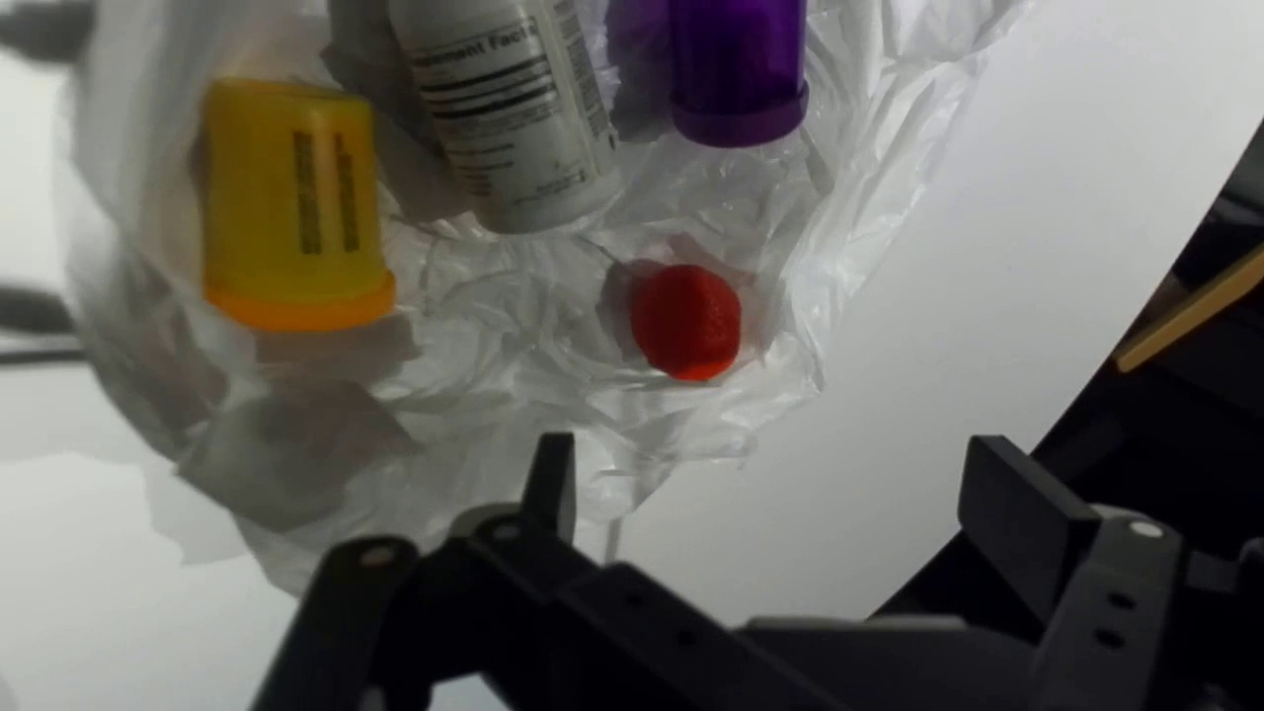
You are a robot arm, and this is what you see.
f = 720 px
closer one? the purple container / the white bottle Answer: white bottle
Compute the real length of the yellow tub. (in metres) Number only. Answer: 0.062
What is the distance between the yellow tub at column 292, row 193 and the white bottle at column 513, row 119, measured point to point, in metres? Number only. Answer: 0.057
